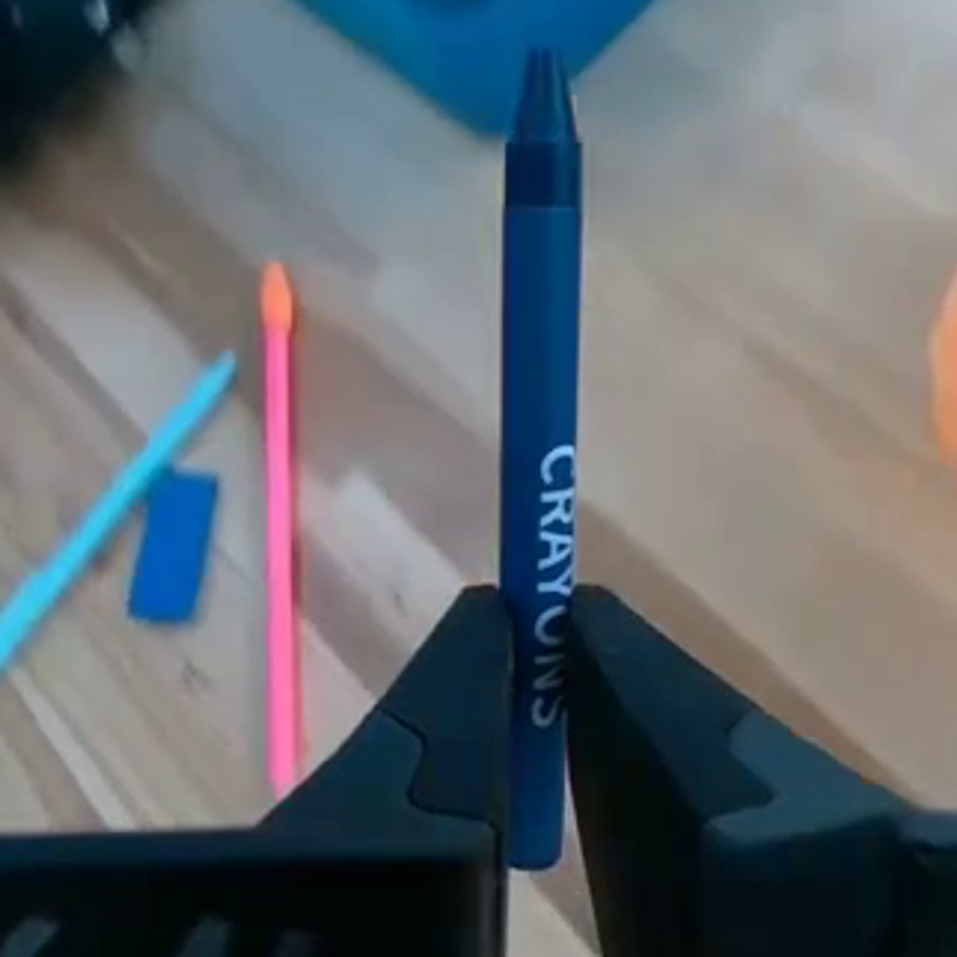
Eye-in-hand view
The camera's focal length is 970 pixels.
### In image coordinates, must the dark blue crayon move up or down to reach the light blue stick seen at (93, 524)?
down

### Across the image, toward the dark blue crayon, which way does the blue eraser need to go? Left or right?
right

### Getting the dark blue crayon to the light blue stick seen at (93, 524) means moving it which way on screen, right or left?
left

